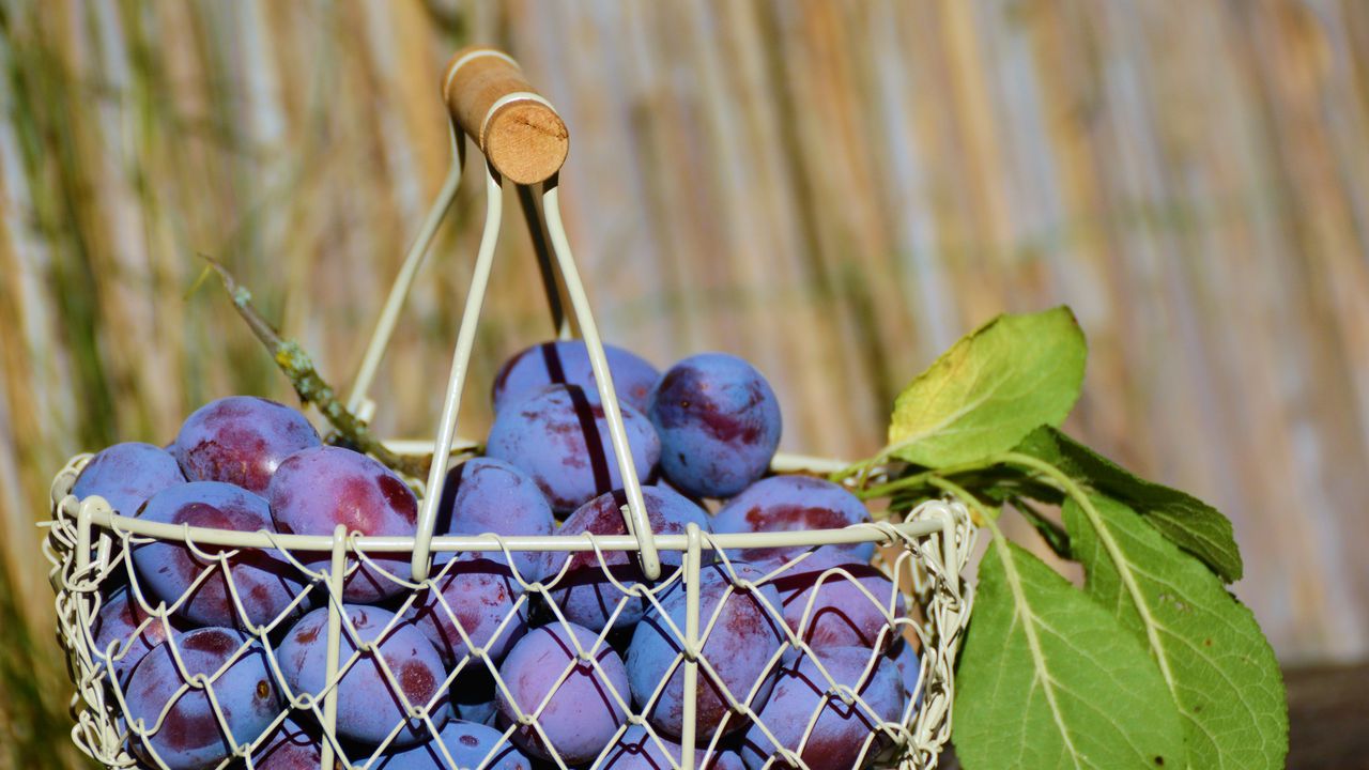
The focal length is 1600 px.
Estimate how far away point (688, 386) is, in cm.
49.5
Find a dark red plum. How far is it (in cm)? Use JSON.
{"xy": [722, 649], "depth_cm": 40.7}
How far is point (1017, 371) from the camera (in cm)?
53.7
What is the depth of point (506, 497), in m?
0.435
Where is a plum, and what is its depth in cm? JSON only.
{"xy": [188, 564], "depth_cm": 41.2}
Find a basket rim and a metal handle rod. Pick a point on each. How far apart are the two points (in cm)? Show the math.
Basket rim: at (490, 542), depth ≈ 38.4 cm
Metal handle rod: at (455, 379), depth ≈ 40.8 cm
Offset across the image ≈ 4.1 cm
Depth offset = 40.8 − 38.4 = 2.4 cm
Distance = √(offset across the image² + depth offset²) = √(4.1² + 2.4²) = 4.8 cm
